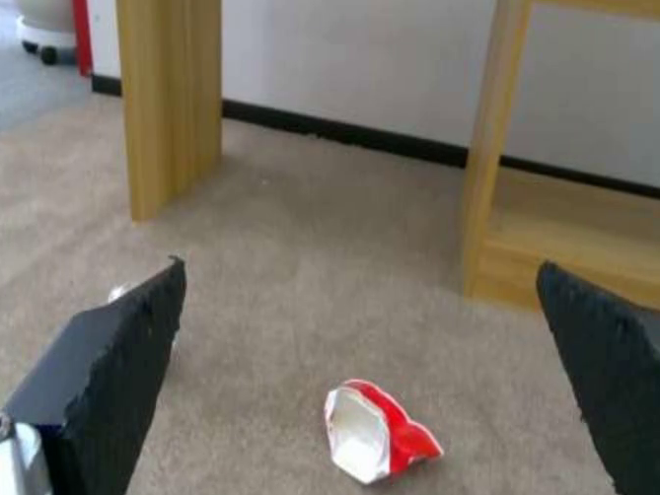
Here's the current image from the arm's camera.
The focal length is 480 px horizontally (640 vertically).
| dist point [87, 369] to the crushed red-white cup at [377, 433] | 51.8 cm. |
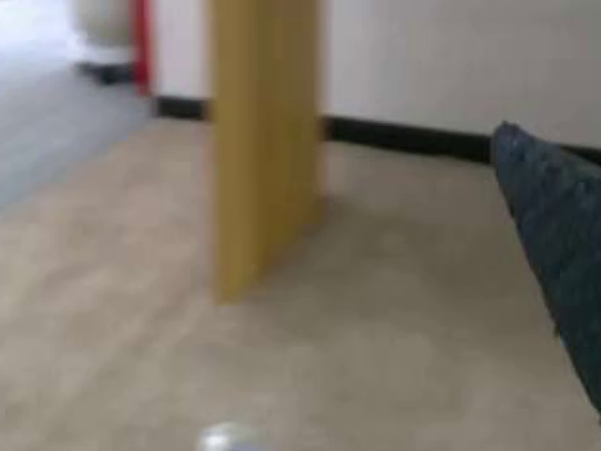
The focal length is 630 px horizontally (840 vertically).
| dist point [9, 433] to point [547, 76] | 117.5 cm. |
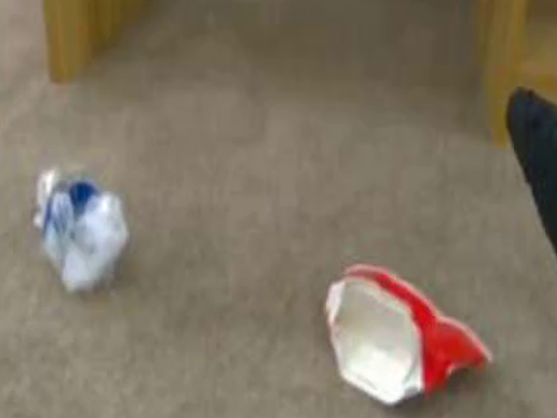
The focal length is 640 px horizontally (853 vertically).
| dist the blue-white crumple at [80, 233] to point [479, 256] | 44.4 cm. |
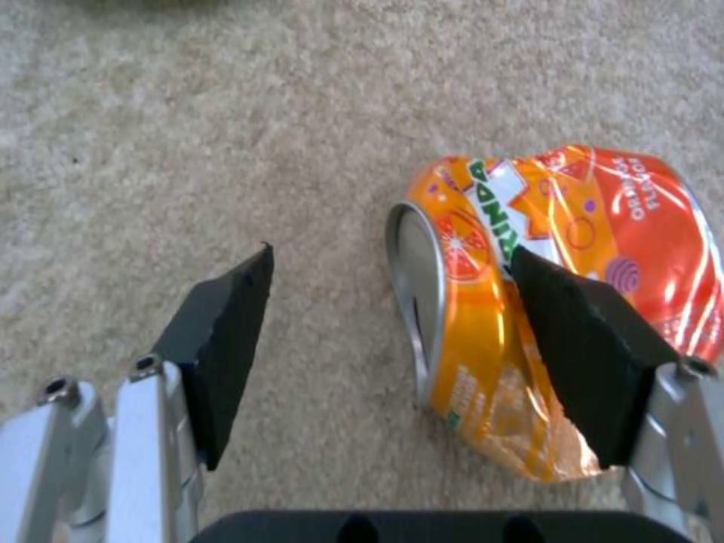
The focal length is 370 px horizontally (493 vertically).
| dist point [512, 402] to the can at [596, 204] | 6.4 cm. |
